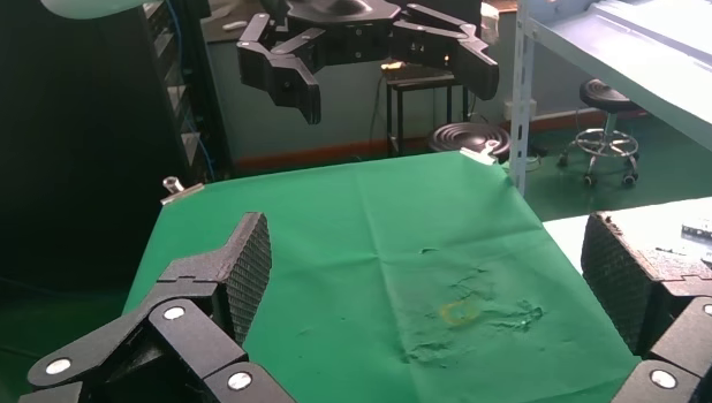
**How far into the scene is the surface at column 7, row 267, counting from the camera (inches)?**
The surface at column 7, row 267 sits about 73in away.

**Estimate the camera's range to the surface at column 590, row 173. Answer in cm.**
Maybe 218cm.

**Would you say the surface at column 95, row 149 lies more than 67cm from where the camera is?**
yep

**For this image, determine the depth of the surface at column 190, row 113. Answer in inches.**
83in.

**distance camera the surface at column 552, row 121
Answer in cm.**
I'd say 264cm.

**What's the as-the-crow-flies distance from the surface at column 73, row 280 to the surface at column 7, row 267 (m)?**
~0.21m

